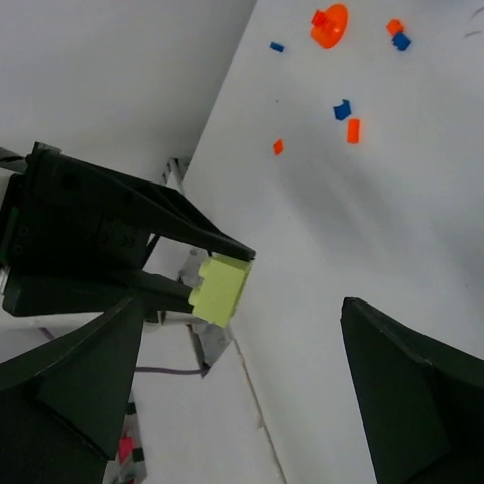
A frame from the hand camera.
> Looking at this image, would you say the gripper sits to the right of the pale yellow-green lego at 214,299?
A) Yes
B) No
A) Yes
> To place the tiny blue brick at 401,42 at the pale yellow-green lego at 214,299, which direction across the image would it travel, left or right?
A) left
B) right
A) left
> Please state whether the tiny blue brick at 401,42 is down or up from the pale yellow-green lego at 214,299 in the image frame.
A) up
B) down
A) up
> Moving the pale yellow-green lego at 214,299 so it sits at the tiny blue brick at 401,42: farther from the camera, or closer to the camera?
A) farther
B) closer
A) farther
